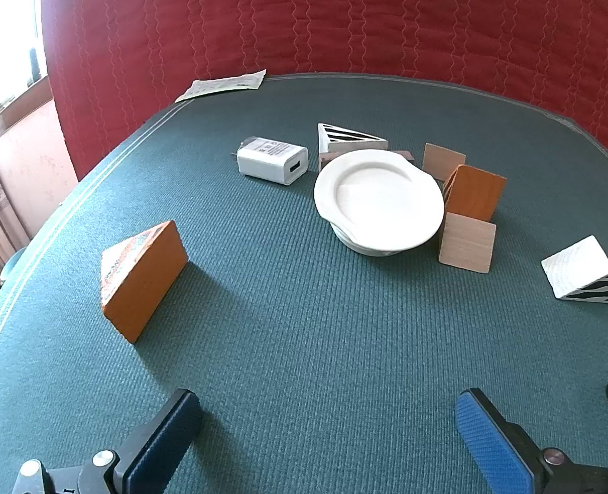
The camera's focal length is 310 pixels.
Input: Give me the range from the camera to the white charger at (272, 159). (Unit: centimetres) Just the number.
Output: 20.0
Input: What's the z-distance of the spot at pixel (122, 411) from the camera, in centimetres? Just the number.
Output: 10.2
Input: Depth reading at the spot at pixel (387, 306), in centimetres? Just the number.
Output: 13.2
